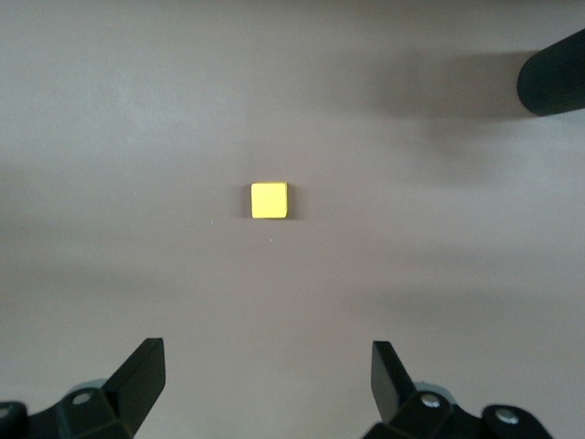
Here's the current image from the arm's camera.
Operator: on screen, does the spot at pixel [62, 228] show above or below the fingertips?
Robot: Above
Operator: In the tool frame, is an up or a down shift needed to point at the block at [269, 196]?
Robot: Up
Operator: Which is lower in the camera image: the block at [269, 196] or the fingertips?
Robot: The fingertips
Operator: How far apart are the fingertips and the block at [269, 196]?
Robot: Approximately 359 mm
